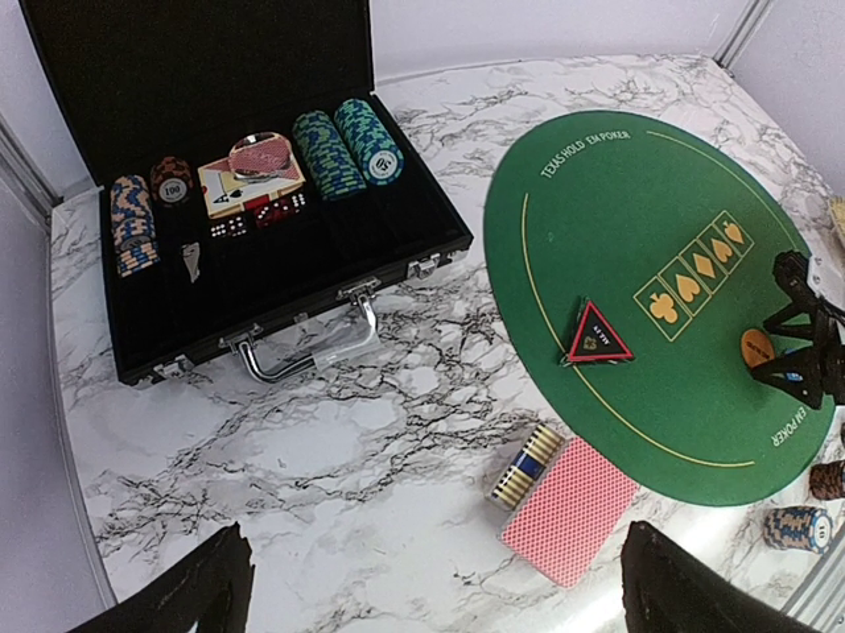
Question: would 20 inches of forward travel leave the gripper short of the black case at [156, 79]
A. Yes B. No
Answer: B. No

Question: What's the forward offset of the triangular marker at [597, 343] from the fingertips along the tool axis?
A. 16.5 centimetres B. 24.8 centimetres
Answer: B. 24.8 centimetres

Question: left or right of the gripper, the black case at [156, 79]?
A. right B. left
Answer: B. left

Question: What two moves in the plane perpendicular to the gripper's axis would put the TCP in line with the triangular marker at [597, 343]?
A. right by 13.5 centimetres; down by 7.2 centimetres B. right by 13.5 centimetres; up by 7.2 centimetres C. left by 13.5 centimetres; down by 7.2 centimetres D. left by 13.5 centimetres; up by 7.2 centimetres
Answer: A. right by 13.5 centimetres; down by 7.2 centimetres

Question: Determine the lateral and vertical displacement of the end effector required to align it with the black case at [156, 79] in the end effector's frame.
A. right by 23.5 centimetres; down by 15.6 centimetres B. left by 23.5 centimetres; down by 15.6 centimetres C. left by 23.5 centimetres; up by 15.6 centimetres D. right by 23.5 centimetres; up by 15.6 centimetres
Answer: C. left by 23.5 centimetres; up by 15.6 centimetres

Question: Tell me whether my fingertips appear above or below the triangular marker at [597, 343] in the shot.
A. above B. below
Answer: B. below

